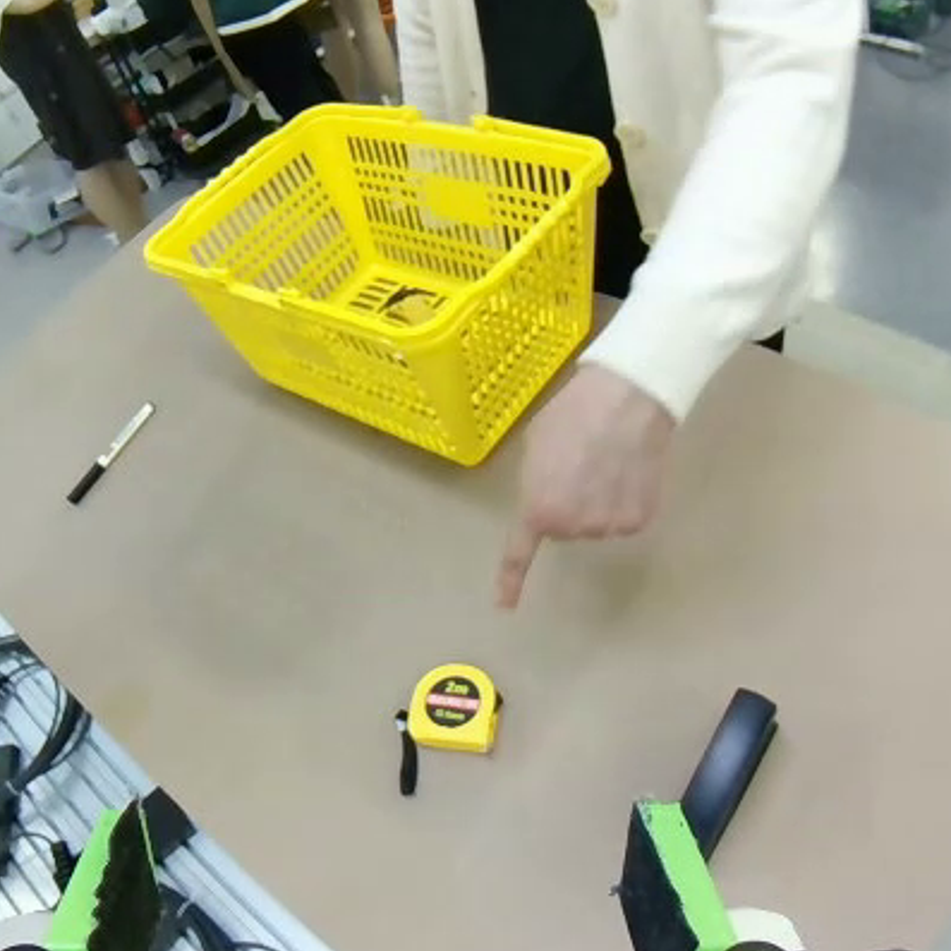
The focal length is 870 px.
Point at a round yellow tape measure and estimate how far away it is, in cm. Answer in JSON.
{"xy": [456, 700], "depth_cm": 58.4}
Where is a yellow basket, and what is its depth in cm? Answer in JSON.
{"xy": [391, 262], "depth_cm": 89.2}
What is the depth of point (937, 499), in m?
0.567
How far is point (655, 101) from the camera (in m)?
0.638
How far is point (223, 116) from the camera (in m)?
2.984
